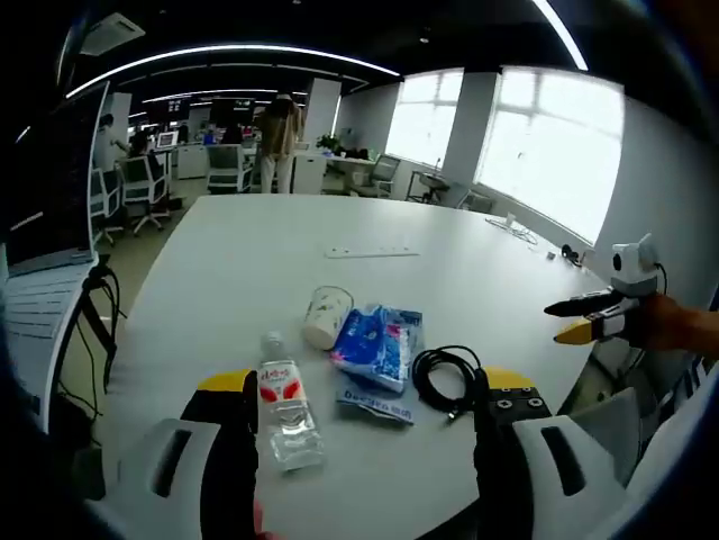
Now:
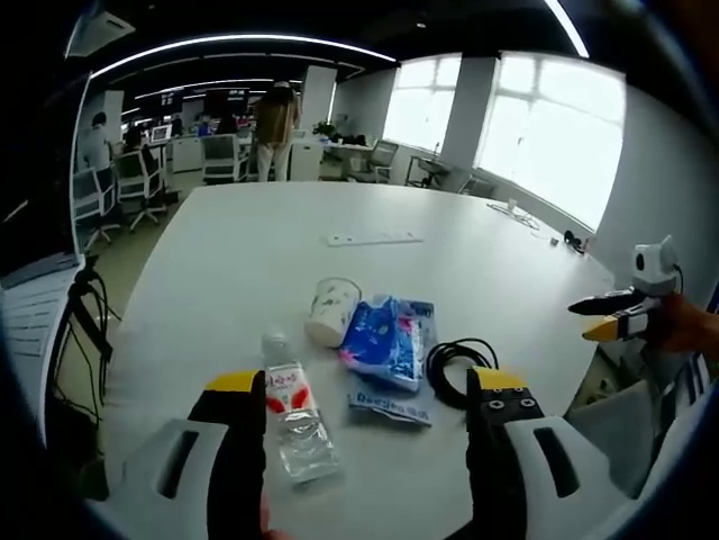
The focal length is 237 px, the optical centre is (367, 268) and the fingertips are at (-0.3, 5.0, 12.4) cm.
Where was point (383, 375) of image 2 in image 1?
[370, 375]
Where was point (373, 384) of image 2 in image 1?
[360, 383]
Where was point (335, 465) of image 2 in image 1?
[321, 454]
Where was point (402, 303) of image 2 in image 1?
[392, 311]
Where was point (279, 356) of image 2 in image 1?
[275, 354]
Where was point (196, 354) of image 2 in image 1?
[197, 351]
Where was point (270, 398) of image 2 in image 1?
[263, 389]
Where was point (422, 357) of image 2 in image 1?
[409, 361]
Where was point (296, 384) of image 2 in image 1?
[288, 377]
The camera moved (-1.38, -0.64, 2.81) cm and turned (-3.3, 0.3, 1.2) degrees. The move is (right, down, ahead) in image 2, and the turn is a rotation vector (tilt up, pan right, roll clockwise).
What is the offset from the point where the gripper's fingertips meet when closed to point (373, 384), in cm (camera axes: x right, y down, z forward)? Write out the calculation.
Same point in image 1: (360, 383)
Lens distortion: small
Corrected for the turn = (360, 383) rotated by (3.3, -0.3, -1.2) degrees = (361, 367)
Parallax in y = 367 - 384 = -17 px
Pixels from centre = 367 - 268 = 99 px
Depth = (focal length * move down - pixels from centre * move ahead) / parallax = (237 * (-0.64) - 99 * 2.81) / (-17) = (-151.68 - 278.19) / (-17) = -429.87 / (-17) = 25.3 cm
Right of the camera: about 0.8 cm
Down from the camera: about 13.5 cm
Offset = (right, down, depth) - fingertips = (0.8, 13.5, 25.3) - (-0.3, 5.0, 12.4) = (1.1, 8.5, 12.9) cm
Is that point where the fingertips would close? no
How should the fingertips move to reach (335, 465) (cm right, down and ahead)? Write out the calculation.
Same point in image 1: (321, 454)
Lens distortion: too large to triangulate
Depth by eye: about 16.8 cm
Right of the camera: about -3.0 cm
Down from the camera: about 18.9 cm
Offset = (right, down, depth) - fingertips = (-3.0, 18.9, 16.8) - (-0.3, 5.0, 12.4) = (-2.7, 13.9, 4.4) cm
Is that point where the fingertips would close? no
